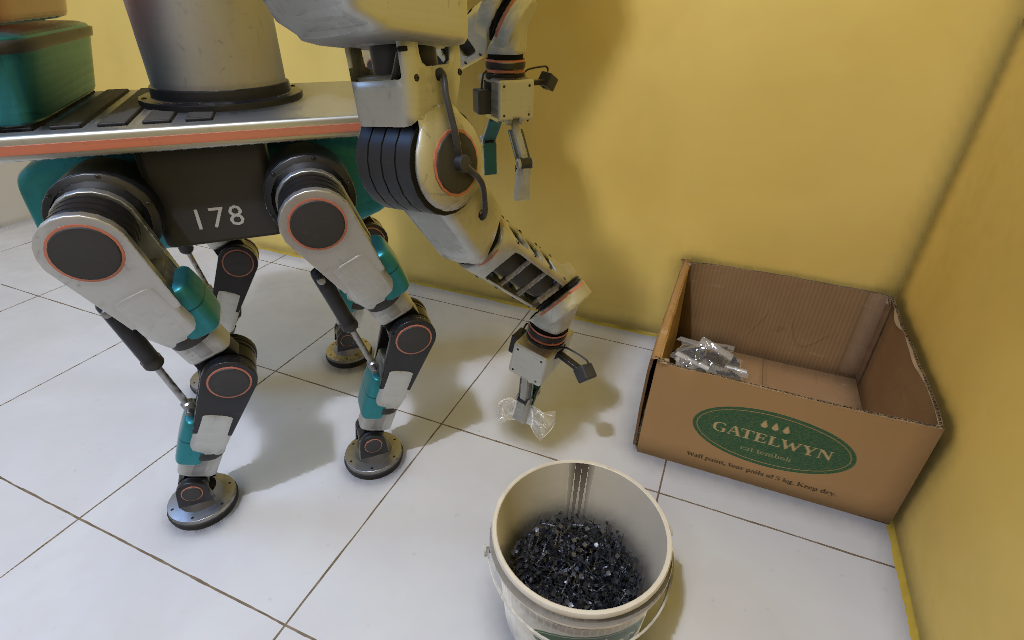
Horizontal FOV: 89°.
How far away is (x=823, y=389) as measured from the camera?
41.99 inches

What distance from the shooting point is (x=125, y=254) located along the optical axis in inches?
21.26

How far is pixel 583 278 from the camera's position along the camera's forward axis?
1.248m

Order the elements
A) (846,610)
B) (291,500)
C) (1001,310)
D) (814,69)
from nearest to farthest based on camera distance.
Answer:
(1001,310) < (846,610) < (291,500) < (814,69)

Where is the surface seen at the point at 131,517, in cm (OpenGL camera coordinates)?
(-57.8, -30.0, -79.9)

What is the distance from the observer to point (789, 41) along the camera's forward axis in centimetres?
87.7

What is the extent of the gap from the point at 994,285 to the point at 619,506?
558 millimetres

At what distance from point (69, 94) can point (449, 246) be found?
50.4 cm

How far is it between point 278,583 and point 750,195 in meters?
1.027

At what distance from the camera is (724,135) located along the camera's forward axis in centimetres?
98.3

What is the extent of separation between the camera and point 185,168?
2.039ft

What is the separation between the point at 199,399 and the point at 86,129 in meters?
0.330

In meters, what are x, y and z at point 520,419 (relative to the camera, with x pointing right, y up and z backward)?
(0.015, -0.177, -0.934)

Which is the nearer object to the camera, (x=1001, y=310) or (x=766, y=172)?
(x=1001, y=310)

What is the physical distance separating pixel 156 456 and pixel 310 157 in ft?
2.054

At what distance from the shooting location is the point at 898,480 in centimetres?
75.5

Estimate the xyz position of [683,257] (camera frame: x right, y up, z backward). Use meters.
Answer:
(0.368, 0.134, -1.128)

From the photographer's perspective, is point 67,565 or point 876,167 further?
point 876,167

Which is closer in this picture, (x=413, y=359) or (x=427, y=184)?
(x=427, y=184)

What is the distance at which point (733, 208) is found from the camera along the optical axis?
1.040m

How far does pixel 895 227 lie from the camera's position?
3.107 feet

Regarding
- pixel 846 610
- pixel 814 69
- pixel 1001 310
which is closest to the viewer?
pixel 1001 310

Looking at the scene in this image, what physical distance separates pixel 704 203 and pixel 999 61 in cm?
46.3
